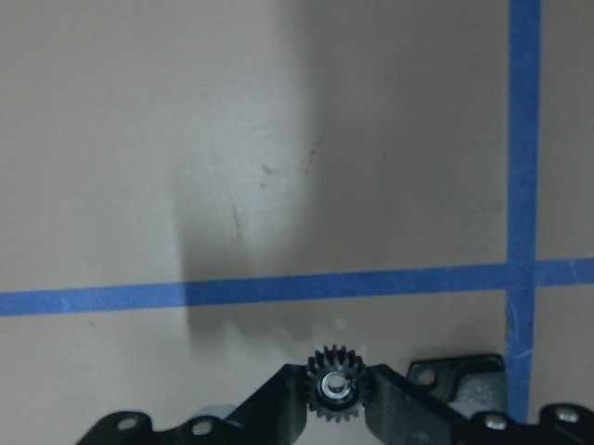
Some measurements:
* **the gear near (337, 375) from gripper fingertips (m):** 0.024
